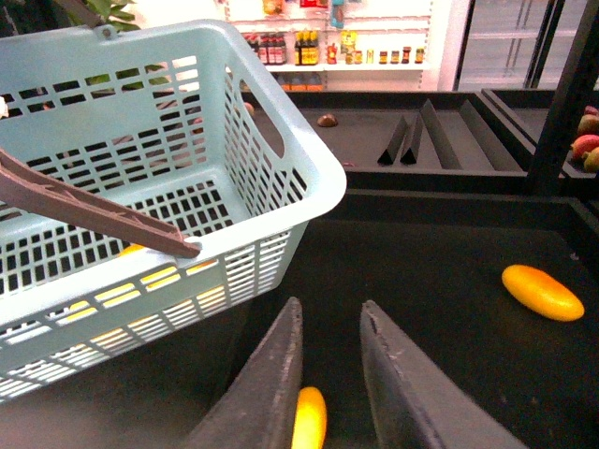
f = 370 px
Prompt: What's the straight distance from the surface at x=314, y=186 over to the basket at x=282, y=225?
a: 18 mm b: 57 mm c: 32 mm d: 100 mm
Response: b

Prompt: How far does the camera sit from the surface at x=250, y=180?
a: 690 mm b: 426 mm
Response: b

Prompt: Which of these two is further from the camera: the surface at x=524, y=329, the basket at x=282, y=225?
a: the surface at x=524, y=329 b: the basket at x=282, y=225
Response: a

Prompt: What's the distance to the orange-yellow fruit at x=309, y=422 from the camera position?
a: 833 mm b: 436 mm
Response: b

